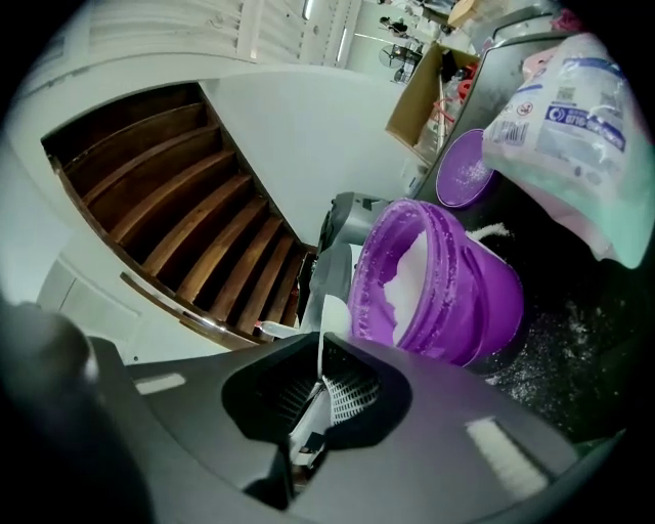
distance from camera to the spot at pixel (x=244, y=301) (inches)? 47.2in.
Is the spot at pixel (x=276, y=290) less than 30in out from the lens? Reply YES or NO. NO.
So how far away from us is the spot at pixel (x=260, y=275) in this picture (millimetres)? 1424mm.
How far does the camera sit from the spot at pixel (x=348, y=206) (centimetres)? 100.5cm.
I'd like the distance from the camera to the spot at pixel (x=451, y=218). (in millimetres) 90mm.
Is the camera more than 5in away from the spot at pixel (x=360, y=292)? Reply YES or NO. YES.
